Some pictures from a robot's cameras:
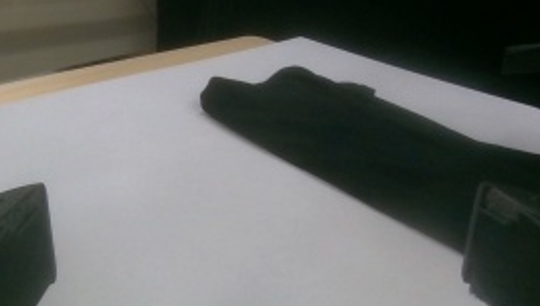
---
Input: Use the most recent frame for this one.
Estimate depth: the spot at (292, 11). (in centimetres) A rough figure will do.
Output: 114 centimetres
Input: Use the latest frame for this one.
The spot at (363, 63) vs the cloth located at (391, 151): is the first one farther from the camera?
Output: yes
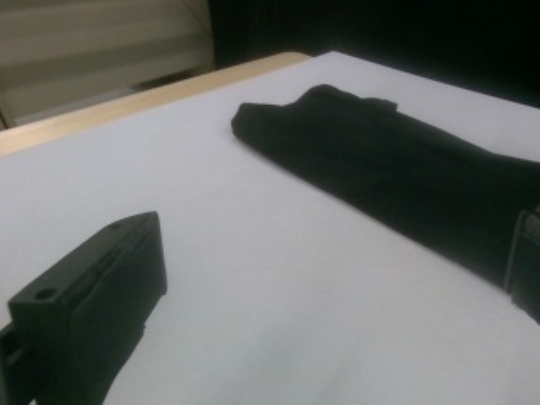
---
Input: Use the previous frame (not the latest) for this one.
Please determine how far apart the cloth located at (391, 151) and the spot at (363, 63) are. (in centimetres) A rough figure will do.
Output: 30 centimetres
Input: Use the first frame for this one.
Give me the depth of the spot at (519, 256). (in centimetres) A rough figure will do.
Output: 8 centimetres
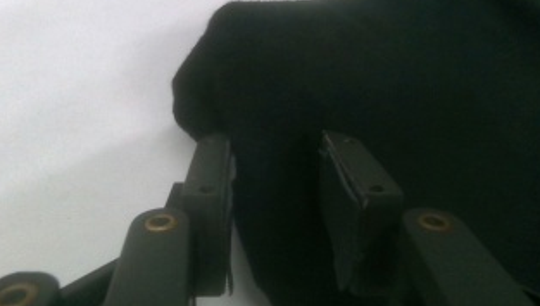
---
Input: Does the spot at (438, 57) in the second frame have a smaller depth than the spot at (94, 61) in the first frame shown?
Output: yes
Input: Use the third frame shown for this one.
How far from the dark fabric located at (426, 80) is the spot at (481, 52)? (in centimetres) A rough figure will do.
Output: 4 centimetres
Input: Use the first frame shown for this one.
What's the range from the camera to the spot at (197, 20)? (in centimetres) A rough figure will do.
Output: 148 centimetres
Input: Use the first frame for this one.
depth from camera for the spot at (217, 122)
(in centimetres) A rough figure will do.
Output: 43 centimetres
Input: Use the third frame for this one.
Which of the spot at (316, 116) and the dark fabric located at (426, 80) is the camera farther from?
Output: the dark fabric located at (426, 80)
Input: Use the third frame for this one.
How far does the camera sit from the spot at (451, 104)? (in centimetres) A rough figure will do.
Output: 14 centimetres
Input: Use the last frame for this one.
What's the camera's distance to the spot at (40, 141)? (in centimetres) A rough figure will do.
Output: 11 centimetres
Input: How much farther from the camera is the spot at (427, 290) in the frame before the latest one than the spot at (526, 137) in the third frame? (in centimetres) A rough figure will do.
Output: 9 centimetres
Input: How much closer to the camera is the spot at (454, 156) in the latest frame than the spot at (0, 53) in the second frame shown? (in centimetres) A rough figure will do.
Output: 112 centimetres
